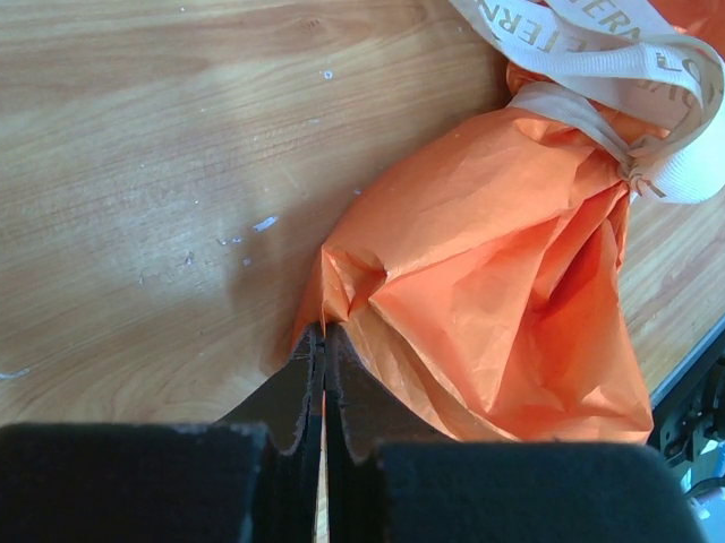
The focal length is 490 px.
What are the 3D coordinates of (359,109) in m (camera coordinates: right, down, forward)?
(-0.001, -0.056, 0.170)

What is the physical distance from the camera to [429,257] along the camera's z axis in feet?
0.45

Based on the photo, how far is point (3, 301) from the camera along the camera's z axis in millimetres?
110

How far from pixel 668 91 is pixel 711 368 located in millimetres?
320

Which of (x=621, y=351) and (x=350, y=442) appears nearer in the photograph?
(x=350, y=442)

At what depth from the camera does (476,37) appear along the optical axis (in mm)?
204

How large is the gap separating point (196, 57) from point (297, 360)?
89mm

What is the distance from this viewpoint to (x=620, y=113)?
17.9cm

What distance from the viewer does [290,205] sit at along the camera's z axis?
15.7cm

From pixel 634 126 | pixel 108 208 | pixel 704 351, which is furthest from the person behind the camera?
pixel 704 351

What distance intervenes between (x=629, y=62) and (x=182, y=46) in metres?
0.14

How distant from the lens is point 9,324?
11.1 centimetres

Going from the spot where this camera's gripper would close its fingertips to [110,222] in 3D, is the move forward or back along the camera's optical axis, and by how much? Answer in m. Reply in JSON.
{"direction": "back", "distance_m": 0.025}

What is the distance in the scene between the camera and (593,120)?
6.85 inches

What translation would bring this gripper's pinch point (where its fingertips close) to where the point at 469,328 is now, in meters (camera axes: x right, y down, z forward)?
(0.044, -0.002, 0.000)

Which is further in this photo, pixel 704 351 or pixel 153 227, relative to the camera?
pixel 704 351

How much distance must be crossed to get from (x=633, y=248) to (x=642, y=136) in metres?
0.16

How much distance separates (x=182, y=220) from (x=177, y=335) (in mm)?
33

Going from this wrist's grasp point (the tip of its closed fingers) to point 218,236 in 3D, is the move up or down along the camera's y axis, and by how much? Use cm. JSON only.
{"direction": "up", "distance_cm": 2.9}

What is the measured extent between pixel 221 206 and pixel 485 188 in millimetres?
79

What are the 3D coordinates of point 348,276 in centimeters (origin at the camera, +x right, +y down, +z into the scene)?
(-0.4, 0.1, 13.5)

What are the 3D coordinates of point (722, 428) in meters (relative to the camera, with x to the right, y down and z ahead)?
(0.277, 0.122, 0.394)

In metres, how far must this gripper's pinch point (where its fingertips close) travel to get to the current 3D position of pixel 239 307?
0.03

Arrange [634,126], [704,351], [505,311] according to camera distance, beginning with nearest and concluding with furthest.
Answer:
[505,311] < [634,126] < [704,351]

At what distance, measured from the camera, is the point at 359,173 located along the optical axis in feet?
0.57

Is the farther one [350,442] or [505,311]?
[505,311]

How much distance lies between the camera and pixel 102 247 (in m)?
0.12
